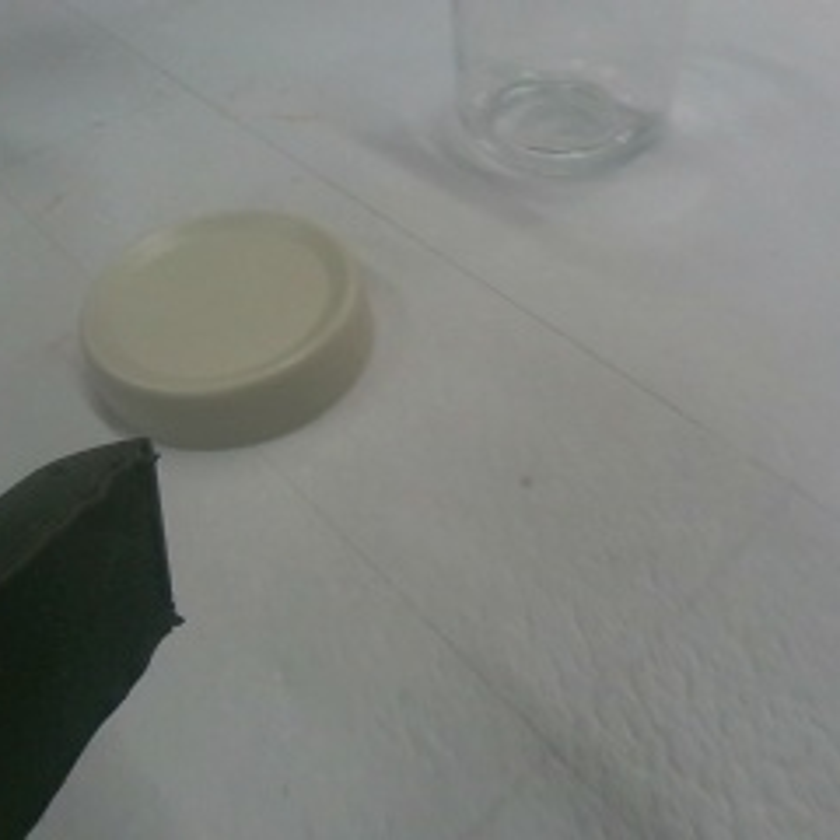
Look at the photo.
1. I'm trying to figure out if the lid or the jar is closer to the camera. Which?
lid
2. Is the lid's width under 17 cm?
yep
